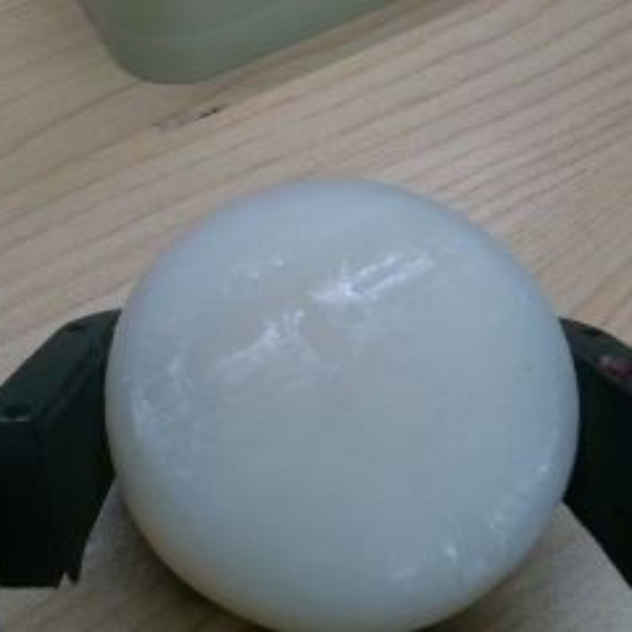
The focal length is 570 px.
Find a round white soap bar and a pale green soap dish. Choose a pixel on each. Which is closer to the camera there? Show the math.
Round white soap bar: at (343, 401), depth ≈ 7.0 cm
Pale green soap dish: at (177, 40), depth ≈ 13.9 cm
Compare the depths: 7.0 < 13.9
Closer to the camera: round white soap bar
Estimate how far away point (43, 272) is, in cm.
12.5
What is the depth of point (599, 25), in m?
0.156
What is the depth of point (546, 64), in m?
0.149
